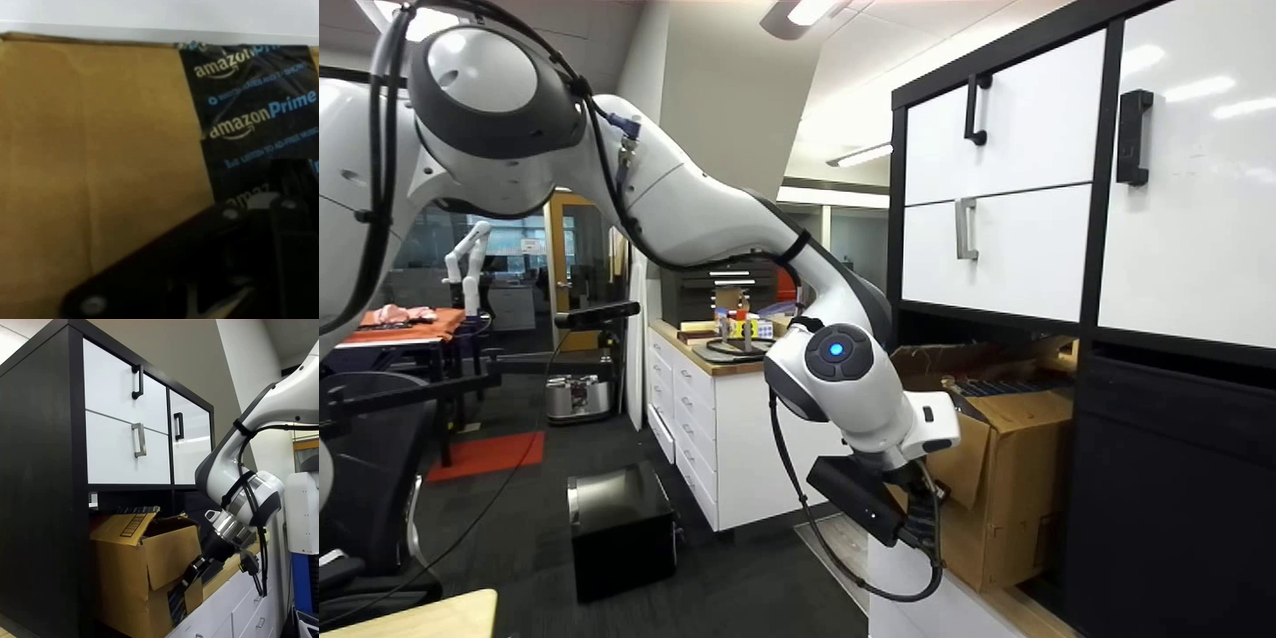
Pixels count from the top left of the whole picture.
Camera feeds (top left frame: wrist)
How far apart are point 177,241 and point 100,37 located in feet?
0.758

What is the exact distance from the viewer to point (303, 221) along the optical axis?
115 mm

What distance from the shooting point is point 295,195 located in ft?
0.432

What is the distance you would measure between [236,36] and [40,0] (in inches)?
5.78

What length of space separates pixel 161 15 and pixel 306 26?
124 mm

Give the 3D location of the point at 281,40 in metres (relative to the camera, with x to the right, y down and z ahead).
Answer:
(0.100, -0.099, 0.327)

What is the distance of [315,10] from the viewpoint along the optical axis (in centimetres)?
34.7

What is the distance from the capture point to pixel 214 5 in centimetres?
33.2

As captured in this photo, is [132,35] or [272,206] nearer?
[272,206]

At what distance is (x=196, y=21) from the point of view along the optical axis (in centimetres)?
31.8

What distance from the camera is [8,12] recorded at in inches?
11.65

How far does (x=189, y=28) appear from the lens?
0.313 m

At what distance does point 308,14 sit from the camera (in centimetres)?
34.3

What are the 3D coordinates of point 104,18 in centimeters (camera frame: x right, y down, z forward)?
(-3.9, -10.3, 30.6)
